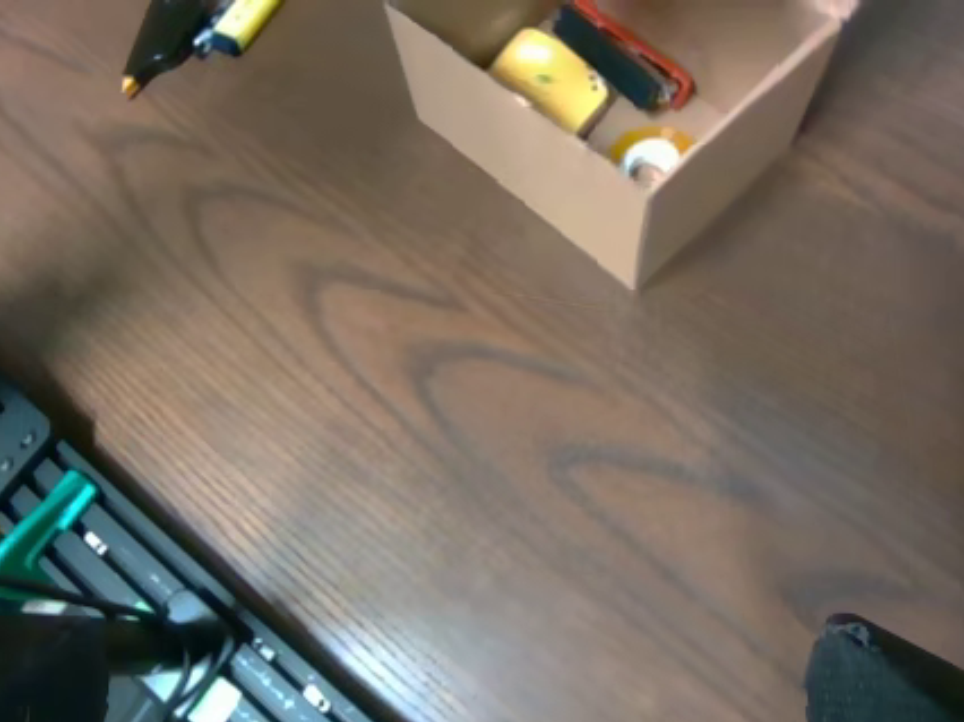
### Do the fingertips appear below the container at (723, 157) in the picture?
Yes.

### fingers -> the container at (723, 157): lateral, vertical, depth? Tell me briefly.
The container at (723, 157) is 13.6 centimetres right, 3.2 centimetres up and 31.1 centimetres forward.

